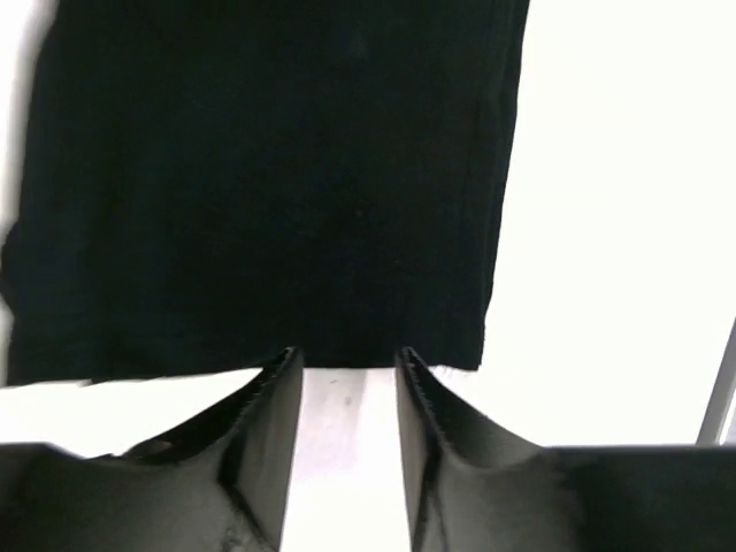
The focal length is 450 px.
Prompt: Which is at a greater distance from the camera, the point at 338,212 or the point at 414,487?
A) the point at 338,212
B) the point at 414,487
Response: A

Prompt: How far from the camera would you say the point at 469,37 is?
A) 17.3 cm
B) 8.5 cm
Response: A

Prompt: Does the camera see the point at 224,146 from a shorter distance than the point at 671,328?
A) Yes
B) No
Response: A

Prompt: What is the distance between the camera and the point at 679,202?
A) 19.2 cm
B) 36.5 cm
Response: A

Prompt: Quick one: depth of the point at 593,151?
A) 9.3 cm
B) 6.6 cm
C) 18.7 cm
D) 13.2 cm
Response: C

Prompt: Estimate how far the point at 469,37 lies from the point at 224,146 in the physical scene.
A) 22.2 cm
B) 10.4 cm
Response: B

